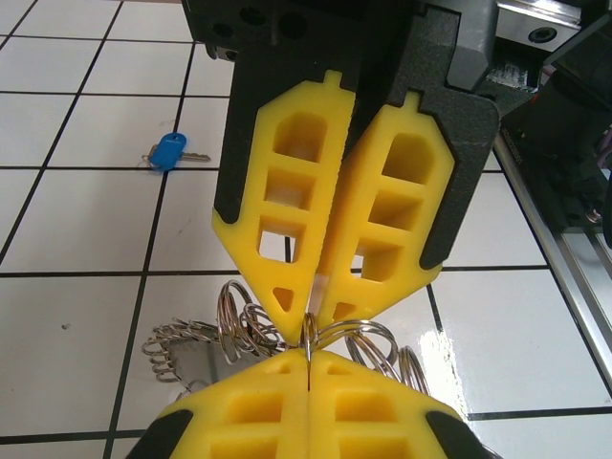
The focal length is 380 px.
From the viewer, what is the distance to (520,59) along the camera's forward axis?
10.4 cm

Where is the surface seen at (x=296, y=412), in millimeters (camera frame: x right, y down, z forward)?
(-1, 31, 65)

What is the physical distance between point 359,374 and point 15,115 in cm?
40.9

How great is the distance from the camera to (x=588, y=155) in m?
0.339

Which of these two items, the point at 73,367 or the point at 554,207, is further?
the point at 554,207

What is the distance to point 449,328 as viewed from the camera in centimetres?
25.4

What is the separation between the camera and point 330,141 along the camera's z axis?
82mm

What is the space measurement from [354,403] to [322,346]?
0.076ft

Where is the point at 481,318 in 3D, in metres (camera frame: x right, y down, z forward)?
(0.122, 0.060, 0.259)

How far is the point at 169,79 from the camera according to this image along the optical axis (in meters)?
0.391

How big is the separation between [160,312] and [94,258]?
6.7 centimetres

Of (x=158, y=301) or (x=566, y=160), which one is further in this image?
(x=566, y=160)

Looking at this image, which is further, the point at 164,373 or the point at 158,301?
the point at 158,301

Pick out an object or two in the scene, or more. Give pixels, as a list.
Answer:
- keyring (244,320)

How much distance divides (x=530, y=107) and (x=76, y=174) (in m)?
0.397

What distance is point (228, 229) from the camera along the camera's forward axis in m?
0.085

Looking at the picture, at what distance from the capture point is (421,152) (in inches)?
3.40

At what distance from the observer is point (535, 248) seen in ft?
0.977
